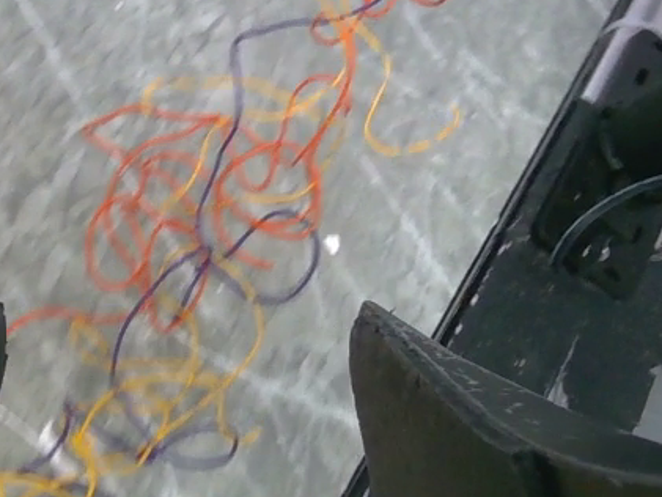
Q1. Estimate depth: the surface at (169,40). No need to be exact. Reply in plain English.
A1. It's 38cm away.

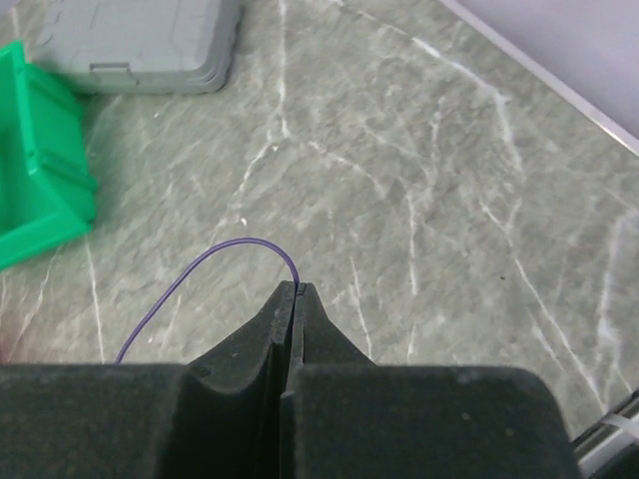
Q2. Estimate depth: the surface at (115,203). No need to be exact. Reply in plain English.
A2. It's 41cm away.

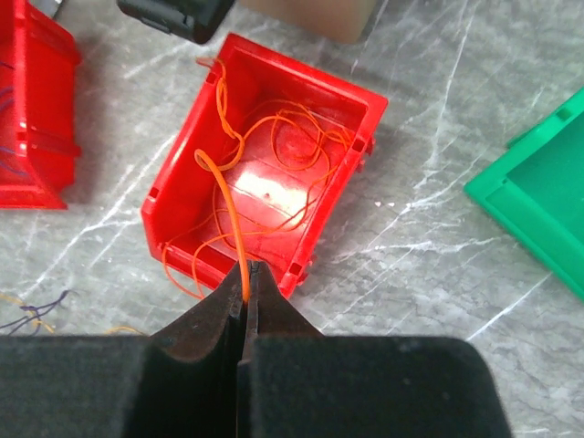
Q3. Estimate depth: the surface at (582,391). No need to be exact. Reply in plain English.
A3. It's 30cm away.

